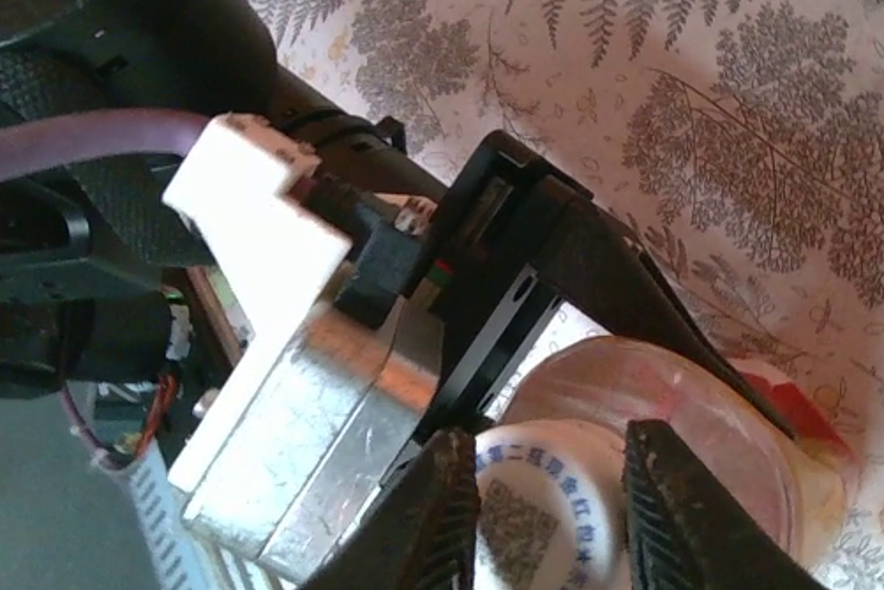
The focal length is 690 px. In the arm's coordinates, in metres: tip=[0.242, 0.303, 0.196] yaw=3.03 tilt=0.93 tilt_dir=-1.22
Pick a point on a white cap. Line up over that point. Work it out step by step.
White cap: at (537, 536)
Where the gripper would land: (549, 457)
Error right in the picture ≈ -0.002 m
Error up in the picture ≈ -0.010 m
Picture right, in the arm's axes = (cos(yaw), sin(yaw)) = (cos(3.03), sin(3.03)) = (-0.994, 0.111)
Picture up, in the arm's axes = (-sin(yaw), cos(yaw)) = (-0.111, -0.994)
Move = error right × picture right + error up × picture up = -0.002 × (-0.994, 0.111) + (-0.010) × (-0.111, -0.994) = (0.003, 0.010) m
New position = tip + move = (0.242, 0.303) + (0.003, 0.010) = (0.245, 0.313) m
Distance to move = √(0.003² + 0.010²) = 0.010 m
Already lined up (within 0.02 m)? 0.010 < 0.02, so yes
